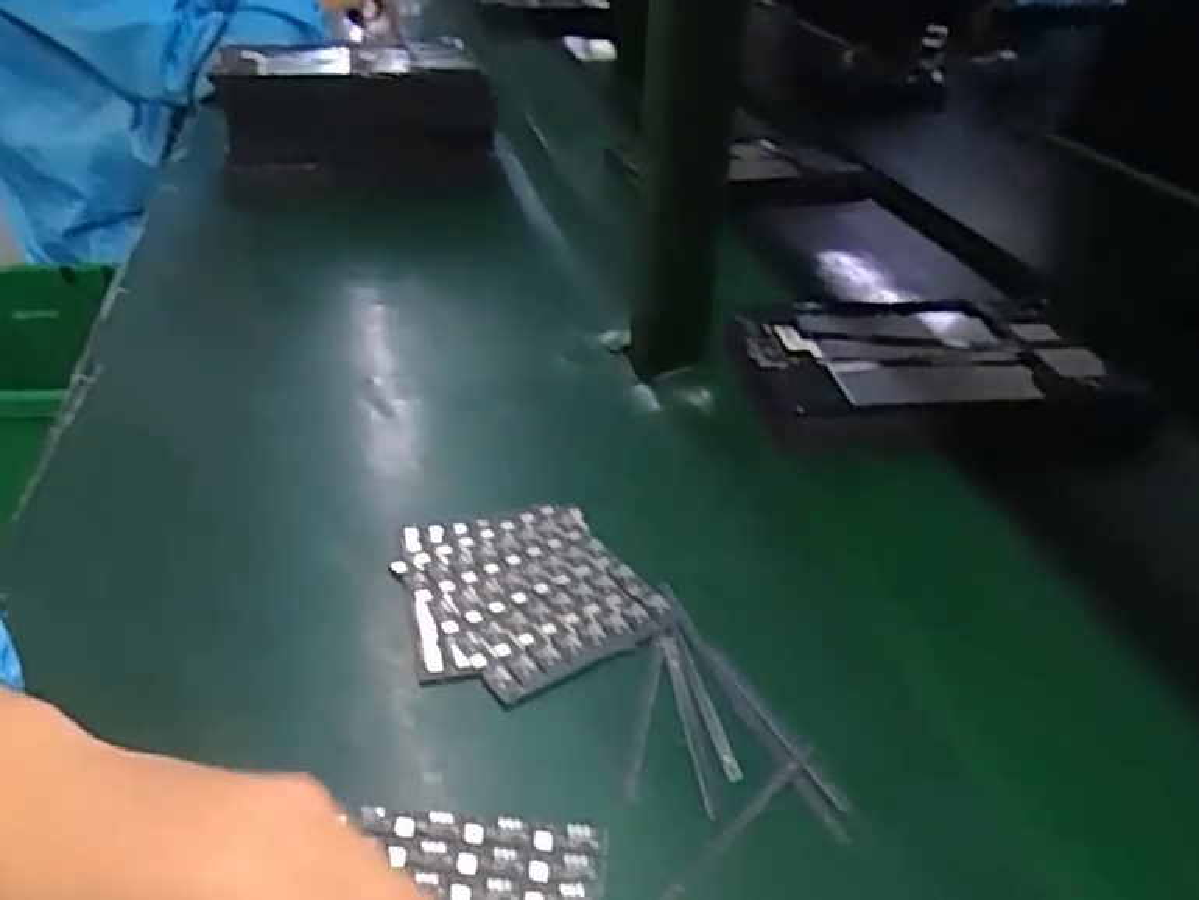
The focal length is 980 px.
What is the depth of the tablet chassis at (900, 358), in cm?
65.2
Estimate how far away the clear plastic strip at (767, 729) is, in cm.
41.3
